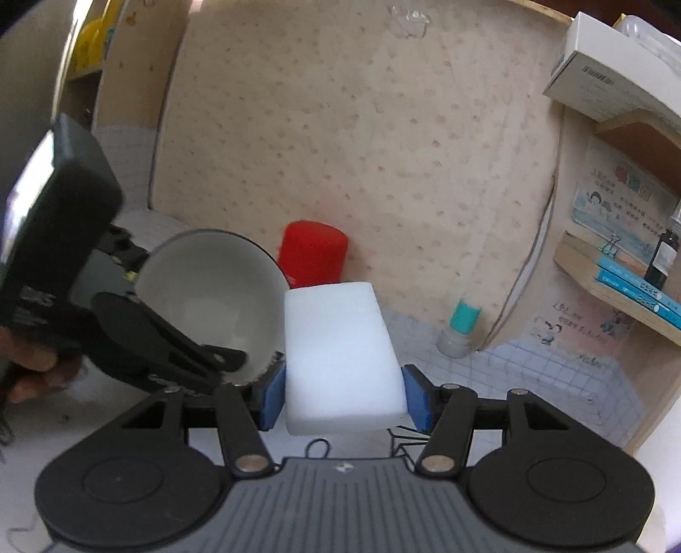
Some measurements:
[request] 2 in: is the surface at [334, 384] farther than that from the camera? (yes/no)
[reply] yes
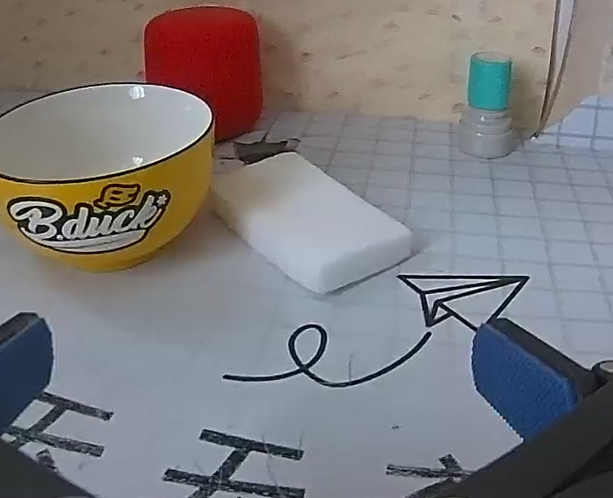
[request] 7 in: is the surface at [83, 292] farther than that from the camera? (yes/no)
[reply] yes
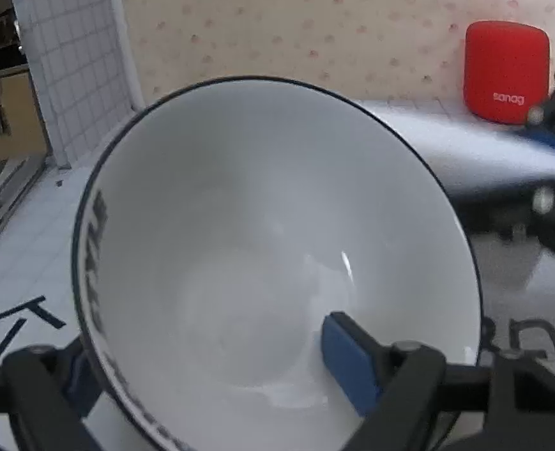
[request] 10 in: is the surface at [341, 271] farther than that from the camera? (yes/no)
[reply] no
